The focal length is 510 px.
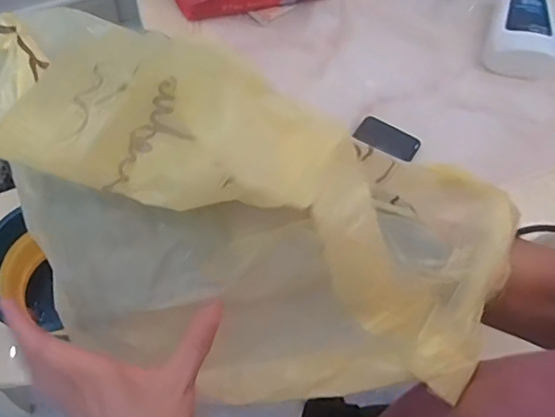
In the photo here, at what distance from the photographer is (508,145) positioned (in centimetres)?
75.2

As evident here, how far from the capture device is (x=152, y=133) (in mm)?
288

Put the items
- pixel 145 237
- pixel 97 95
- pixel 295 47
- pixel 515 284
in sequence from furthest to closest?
pixel 295 47 → pixel 515 284 → pixel 145 237 → pixel 97 95

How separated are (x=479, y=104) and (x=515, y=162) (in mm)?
97

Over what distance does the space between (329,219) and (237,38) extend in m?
0.57

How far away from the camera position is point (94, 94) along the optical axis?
0.26 m

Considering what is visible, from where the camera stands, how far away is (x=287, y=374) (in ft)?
1.15

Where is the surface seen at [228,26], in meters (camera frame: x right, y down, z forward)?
(-0.082, -0.287, 0.788)

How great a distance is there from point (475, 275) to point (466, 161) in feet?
1.38

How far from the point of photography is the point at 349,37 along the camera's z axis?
817mm

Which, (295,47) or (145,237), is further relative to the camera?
(295,47)

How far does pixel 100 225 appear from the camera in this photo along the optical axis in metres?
0.31

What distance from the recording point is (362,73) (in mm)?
778

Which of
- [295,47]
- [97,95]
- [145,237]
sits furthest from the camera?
[295,47]

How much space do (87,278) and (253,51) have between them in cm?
53.4

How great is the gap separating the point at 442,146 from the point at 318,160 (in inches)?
19.55

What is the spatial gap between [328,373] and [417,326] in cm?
6.3

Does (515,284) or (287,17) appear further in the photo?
(287,17)

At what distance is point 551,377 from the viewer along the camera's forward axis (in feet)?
0.86

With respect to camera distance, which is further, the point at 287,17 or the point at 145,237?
the point at 287,17

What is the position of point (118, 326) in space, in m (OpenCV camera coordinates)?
(-0.103, 0.076, 0.316)

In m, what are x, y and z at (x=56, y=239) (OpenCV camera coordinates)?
(-0.146, 0.021, 0.312)

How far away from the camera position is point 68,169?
0.27m
